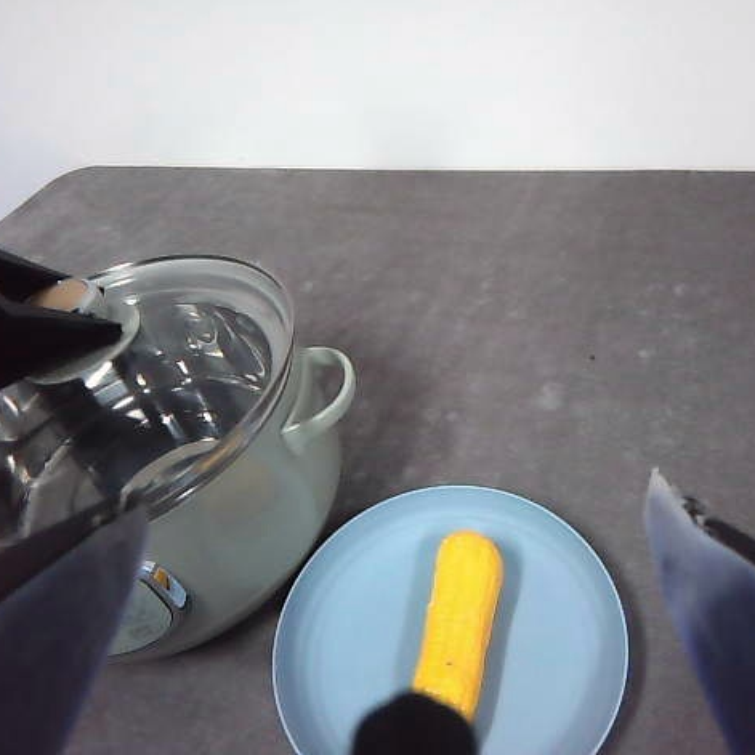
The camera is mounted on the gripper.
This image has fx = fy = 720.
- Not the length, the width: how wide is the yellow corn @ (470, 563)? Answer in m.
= 0.036
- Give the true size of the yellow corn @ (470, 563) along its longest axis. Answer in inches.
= 3.9
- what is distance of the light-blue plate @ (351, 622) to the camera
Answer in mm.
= 443
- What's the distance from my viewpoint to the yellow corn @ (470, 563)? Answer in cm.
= 41.9
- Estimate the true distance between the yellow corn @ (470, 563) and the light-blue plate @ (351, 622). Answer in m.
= 0.086
